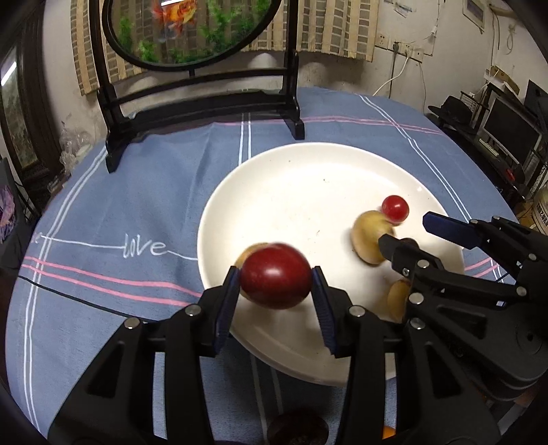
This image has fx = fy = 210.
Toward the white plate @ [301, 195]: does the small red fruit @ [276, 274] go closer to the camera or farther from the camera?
Farther
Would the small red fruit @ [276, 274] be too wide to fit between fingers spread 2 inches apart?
No
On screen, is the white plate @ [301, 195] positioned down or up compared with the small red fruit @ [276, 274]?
Up
